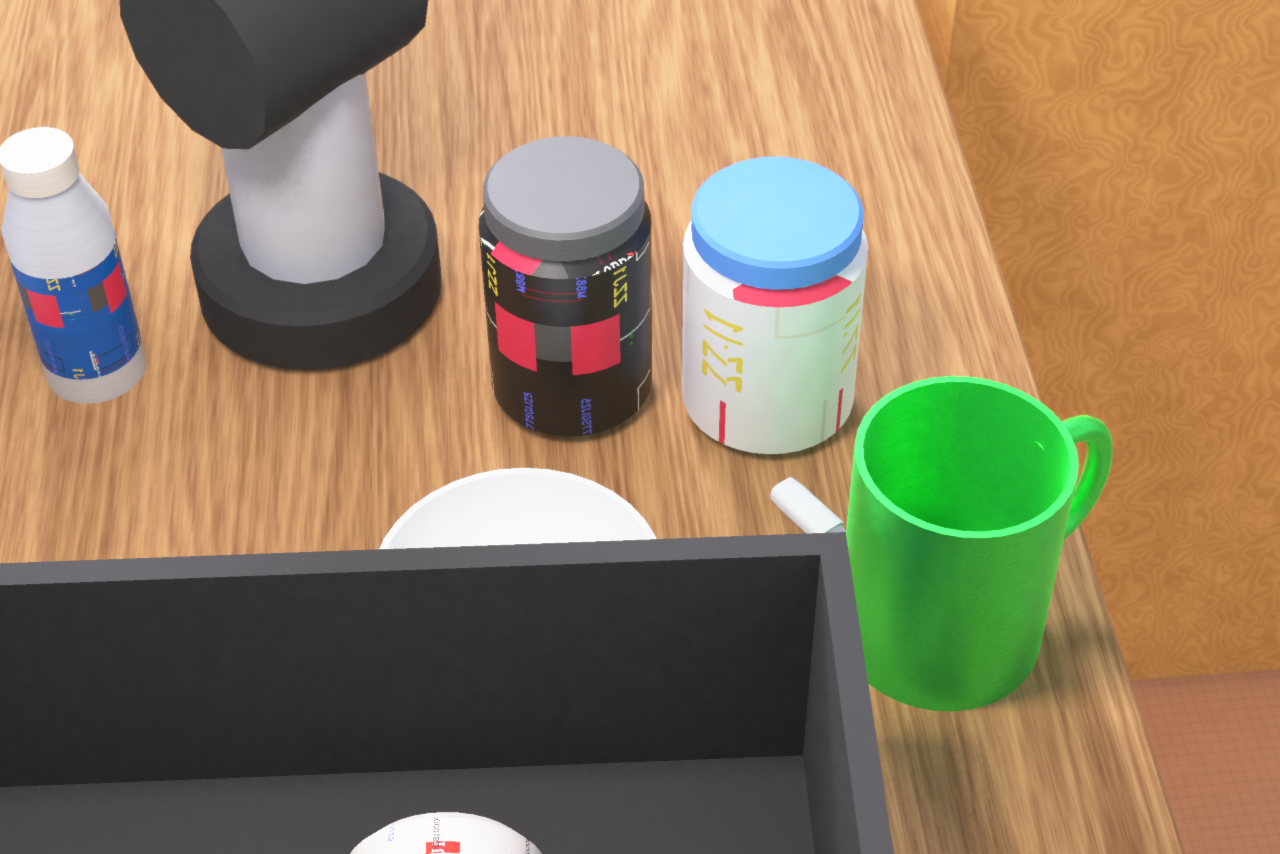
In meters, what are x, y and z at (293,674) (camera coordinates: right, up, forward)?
(-0.123, -0.088, 0.722)

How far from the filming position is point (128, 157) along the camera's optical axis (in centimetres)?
102.9

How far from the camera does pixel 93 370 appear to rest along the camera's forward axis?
0.89 meters

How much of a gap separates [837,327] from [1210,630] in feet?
3.61

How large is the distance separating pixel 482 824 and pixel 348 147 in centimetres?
32.7

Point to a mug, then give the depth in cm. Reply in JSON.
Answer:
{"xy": [957, 585], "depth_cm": 73.3}

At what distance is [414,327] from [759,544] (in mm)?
293

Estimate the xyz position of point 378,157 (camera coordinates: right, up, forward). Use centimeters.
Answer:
(-13.2, 13.6, 102.8)

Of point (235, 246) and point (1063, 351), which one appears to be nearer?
point (235, 246)

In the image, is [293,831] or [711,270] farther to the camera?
[711,270]

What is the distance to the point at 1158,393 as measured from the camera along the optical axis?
1593 millimetres

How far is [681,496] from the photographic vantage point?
0.87 meters

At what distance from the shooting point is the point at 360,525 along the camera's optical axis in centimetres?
85.7

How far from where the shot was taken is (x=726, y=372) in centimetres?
84.8

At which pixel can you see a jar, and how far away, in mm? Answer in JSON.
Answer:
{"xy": [772, 304], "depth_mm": 814}

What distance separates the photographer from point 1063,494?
2.389ft

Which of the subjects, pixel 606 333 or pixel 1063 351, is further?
pixel 1063 351

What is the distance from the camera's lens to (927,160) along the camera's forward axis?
1.02m

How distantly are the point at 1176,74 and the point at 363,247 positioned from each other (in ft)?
2.25
